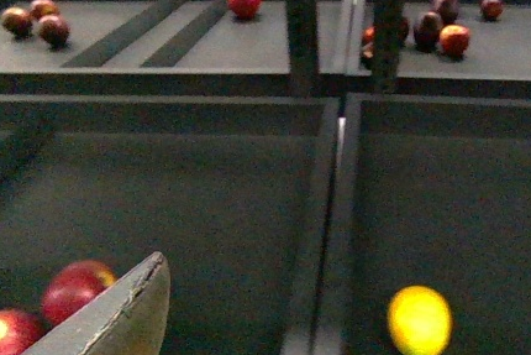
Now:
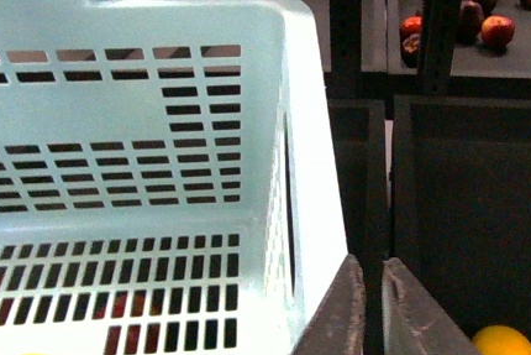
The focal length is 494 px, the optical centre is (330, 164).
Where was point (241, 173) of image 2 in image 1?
moved
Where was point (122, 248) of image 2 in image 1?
moved
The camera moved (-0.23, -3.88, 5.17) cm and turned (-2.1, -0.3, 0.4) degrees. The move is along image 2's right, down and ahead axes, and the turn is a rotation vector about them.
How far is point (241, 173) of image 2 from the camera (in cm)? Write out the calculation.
Match in image 1: it moved, so can't triangulate
Depth by eye ≈ 36.6 cm
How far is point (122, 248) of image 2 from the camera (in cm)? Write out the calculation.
Match in image 1: it moved, so can't triangulate
Depth by eye ≈ 37.8 cm
